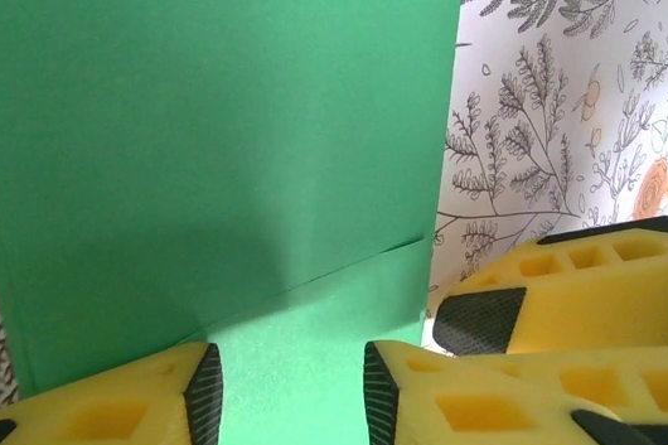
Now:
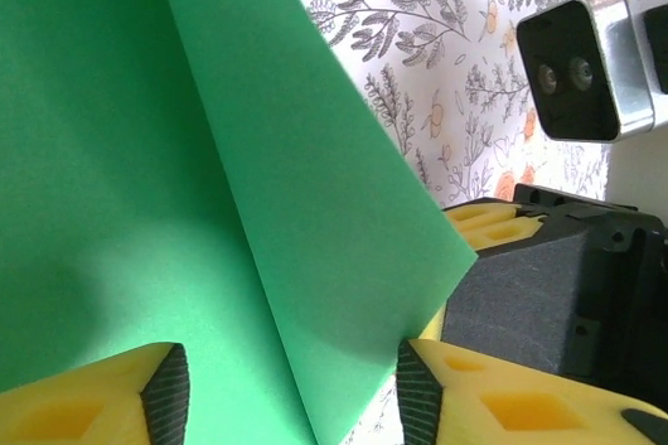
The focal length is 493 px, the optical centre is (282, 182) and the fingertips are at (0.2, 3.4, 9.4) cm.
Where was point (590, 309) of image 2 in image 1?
out of view
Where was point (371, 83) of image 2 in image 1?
[523, 59]
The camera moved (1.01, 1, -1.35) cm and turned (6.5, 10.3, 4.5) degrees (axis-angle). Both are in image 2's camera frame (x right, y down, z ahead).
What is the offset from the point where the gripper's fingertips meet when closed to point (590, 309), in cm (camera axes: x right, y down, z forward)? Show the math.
In image 1: out of view, so can't triangulate
Depth by eye ≈ 12.9 cm
Right of the camera ≈ 8.2 cm
Down from the camera ≈ 3.4 cm
Offset = (right, down, depth) - fingertips = (8.2, 3.4, 12.9) - (0.2, 3.4, 9.4) = (8.0, 0.0, 3.5) cm
Between the fingers? no
